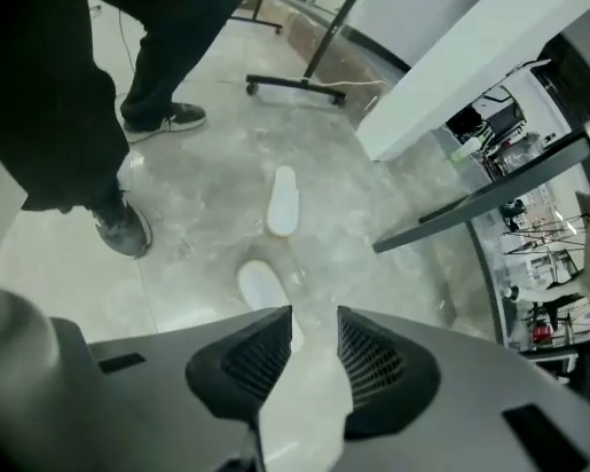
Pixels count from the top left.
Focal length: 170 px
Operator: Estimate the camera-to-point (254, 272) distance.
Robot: 44.5 cm
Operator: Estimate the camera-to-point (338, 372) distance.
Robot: 44.9 cm
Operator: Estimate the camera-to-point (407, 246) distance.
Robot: 71.4 cm
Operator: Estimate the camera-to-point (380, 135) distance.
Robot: 70.7 cm
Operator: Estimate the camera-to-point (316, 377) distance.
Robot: 42.6 cm
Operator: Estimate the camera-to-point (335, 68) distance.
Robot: 75.3 cm
